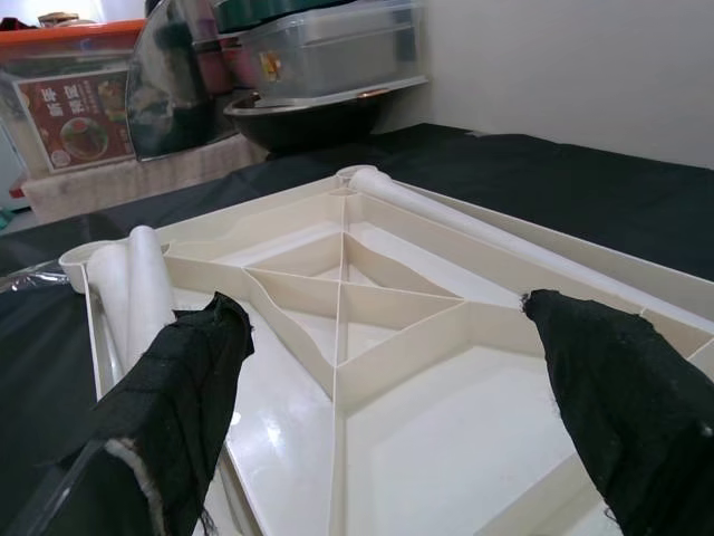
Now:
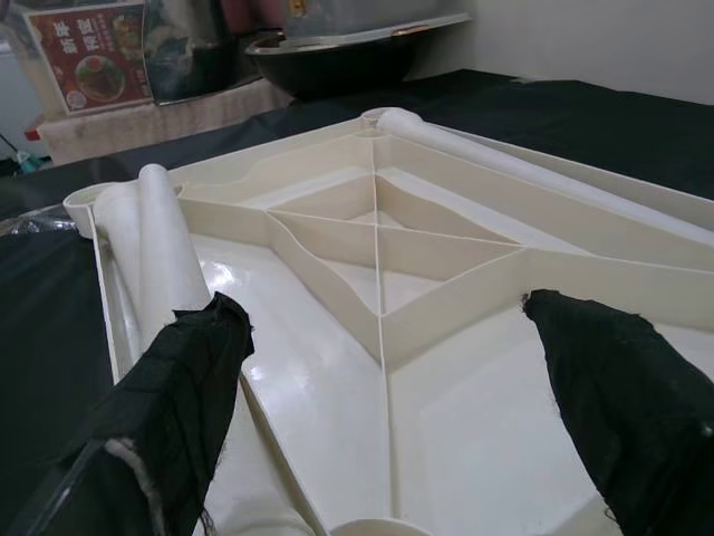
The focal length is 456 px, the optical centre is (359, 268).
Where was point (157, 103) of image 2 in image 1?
[139, 159]
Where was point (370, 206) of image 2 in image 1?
[337, 261]
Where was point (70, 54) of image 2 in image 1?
[56, 116]
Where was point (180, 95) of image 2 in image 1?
[161, 151]
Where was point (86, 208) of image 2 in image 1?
[80, 266]
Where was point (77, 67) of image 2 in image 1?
[62, 128]
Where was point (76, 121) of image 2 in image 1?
[60, 178]
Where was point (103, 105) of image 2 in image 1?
[86, 162]
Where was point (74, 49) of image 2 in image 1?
[60, 112]
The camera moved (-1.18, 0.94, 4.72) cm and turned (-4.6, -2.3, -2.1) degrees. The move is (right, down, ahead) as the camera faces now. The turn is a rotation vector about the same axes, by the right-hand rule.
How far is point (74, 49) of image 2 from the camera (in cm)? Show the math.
In image 1: (60, 112)
Lens distortion: small
Corrected for the turn = (60, 112) rotated by (4.6, 2.3, 2.1) degrees = (83, 64)
Parallax in y = 64 - 49 = 15 px
Pixels from centre = 64 - 268 = -204 px
Depth = (focal length * move down - pixels from centre * move ahead) / parallax = (456 * 0.94 - (-204) * 4.72) / 15 = (428.64 - (-962.88)) / 15 = 1391.52 / 15 = 92.8 cm
